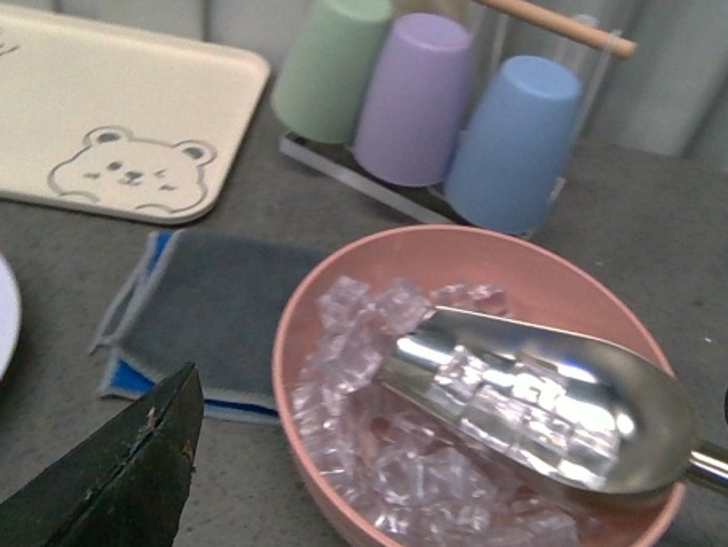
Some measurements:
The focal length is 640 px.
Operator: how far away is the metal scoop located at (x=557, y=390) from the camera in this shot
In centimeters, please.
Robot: 31.1 centimeters
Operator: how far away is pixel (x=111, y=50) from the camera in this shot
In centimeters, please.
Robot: 63.6 centimeters
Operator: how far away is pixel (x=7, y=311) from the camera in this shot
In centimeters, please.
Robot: 36.7 centimeters
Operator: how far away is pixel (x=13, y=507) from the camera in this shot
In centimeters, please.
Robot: 7.2 centimeters
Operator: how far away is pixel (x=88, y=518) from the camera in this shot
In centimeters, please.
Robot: 7.3 centimeters
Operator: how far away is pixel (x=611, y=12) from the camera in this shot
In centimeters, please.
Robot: 59.3 centimeters
